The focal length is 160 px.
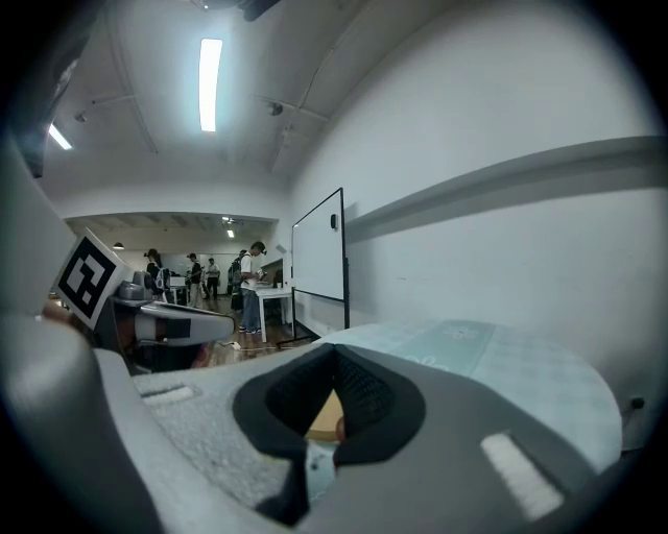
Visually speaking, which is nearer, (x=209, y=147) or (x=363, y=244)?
(x=363, y=244)

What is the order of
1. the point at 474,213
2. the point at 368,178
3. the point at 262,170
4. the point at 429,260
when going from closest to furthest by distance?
1. the point at 474,213
2. the point at 429,260
3. the point at 368,178
4. the point at 262,170

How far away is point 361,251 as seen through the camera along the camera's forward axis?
145.9 cm

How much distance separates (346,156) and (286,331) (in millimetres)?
2862

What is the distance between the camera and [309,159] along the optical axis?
87.40 inches

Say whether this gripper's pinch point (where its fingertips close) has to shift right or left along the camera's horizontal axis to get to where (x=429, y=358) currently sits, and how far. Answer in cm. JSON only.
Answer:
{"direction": "right", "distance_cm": 32.5}

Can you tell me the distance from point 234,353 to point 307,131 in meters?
3.381

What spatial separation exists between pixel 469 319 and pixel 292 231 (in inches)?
86.32

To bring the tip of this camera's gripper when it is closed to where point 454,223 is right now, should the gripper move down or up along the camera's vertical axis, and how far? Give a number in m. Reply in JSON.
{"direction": "up", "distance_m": 0.298}

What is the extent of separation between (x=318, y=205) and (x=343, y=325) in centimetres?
131.2

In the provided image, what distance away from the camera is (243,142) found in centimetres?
208.1

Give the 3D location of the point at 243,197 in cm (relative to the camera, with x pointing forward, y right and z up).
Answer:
(268.1, -177.5, 133.8)

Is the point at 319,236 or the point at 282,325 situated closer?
the point at 319,236

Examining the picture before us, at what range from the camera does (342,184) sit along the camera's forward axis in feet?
4.747

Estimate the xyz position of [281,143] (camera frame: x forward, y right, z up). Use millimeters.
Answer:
(2127, -879, 2017)

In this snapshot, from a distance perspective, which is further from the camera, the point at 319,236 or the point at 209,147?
the point at 209,147

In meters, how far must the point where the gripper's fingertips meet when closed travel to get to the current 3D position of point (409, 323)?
0.853

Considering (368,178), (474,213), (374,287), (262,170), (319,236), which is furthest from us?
(262,170)

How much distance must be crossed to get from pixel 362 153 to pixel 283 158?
2058mm

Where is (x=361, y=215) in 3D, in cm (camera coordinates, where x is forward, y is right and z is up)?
(122.5, 21.5, 41.0)

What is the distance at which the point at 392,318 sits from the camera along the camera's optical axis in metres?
1.145

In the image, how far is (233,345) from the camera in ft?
6.540

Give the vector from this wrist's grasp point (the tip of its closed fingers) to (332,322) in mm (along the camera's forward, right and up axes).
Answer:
(1780, -24, -650)

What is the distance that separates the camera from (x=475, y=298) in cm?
66.9

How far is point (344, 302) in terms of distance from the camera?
1.158m

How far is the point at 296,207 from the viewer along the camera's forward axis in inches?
103.49

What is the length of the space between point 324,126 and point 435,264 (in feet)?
7.668
